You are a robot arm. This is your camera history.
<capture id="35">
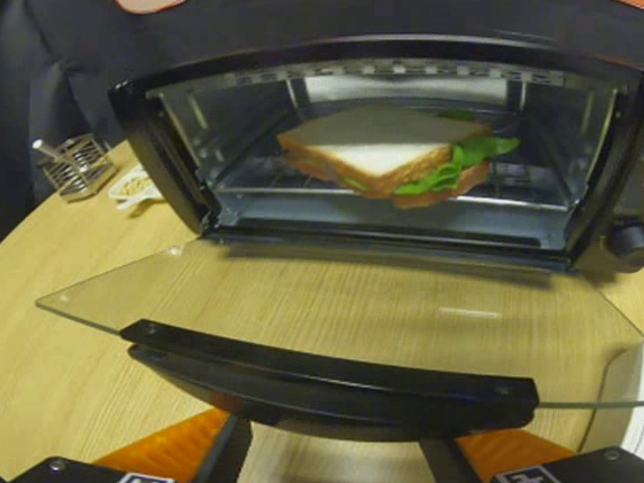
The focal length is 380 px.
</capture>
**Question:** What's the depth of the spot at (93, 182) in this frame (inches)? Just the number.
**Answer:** 23.2

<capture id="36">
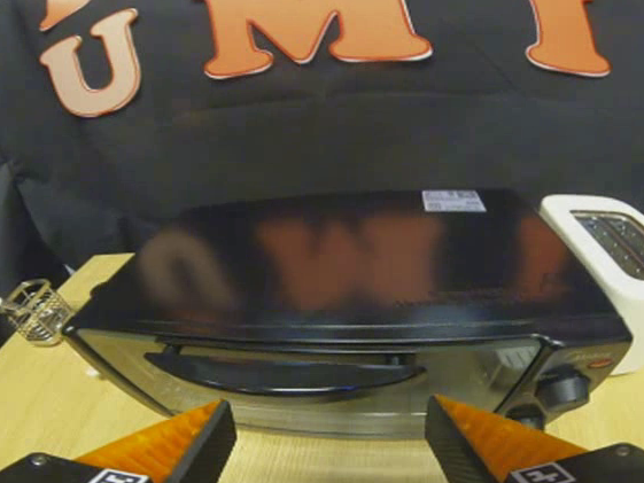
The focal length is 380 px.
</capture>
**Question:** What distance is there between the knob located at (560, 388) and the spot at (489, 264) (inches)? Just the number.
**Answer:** 4.2

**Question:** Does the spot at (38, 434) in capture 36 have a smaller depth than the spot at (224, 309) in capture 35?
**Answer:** No.

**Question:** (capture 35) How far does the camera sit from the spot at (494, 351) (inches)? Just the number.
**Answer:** 8.4

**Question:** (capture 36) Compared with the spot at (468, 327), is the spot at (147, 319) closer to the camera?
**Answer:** No.

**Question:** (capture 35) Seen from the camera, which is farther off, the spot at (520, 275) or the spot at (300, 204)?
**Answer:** spot at (300, 204)

